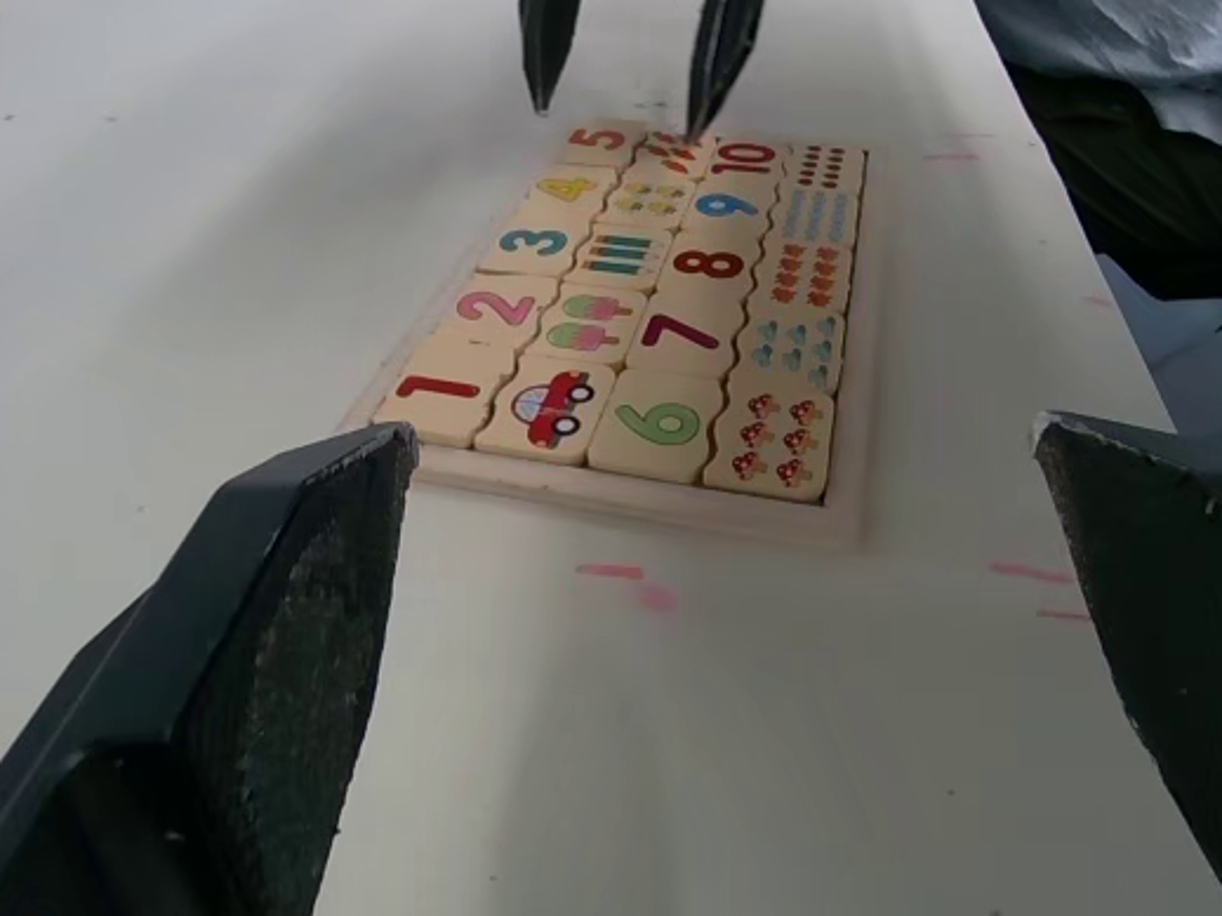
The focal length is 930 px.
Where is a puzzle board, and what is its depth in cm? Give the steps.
Location: (648, 347)
Endpoints: (438, 298), (875, 350)
Apparent span = sqrt((875 - 438)**2 + (350 - 298)**2) = 440 px
True span ~ 12.7 cm
Depth = focal length * true span / apparent span = 930 * 12.7 / 440 = 26.8 cm
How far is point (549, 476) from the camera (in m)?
0.22
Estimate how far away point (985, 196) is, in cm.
32.2
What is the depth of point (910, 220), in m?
0.31
